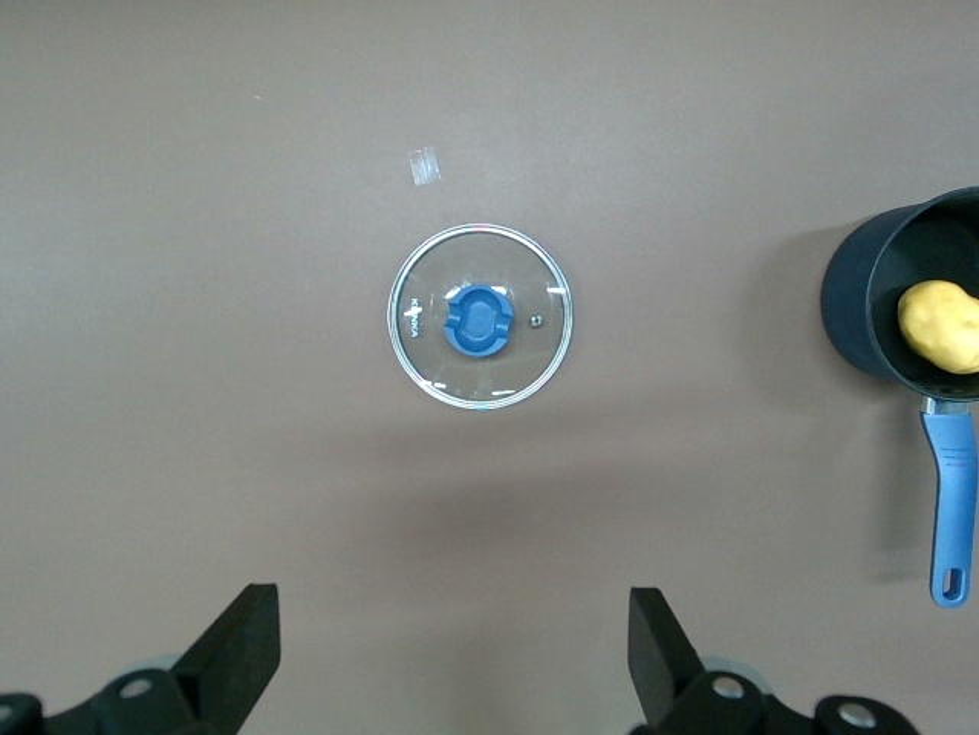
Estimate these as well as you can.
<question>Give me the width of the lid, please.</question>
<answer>6.7 inches</answer>
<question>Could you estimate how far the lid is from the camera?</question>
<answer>20.0 inches</answer>
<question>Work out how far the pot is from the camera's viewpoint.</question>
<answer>19.0 inches</answer>
